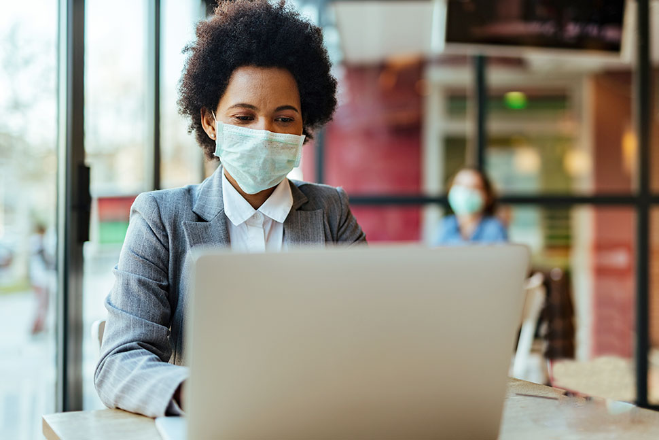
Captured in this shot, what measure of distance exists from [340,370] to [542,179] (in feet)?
17.2

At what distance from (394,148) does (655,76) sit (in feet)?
7.00

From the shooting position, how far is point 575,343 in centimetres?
371

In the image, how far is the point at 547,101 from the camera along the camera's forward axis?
222 inches

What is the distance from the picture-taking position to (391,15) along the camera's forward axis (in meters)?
4.88

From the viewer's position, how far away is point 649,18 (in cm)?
374

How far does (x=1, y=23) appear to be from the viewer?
1812 millimetres

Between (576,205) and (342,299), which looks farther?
(576,205)

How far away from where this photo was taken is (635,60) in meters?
3.82

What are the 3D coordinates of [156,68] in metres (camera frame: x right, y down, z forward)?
(-0.69, -0.60, 2.70)

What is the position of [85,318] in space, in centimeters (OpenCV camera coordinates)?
(-80, 32, 223)

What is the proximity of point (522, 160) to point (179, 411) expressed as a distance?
4975 millimetres

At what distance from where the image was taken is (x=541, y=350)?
135 inches

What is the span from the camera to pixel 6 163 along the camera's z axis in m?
1.89

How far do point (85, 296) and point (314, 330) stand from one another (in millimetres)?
1671

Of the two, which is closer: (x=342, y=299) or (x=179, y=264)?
(x=342, y=299)

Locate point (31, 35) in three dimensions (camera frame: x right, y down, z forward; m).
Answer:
(-0.86, -0.53, 1.96)

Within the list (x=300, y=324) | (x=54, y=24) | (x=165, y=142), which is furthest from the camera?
(x=165, y=142)

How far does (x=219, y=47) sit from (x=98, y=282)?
3.97ft

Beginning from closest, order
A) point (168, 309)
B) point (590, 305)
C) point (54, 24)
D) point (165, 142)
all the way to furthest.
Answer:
point (168, 309) < point (54, 24) < point (165, 142) < point (590, 305)

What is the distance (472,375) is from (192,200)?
761 millimetres

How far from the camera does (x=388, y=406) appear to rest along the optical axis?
0.82 meters
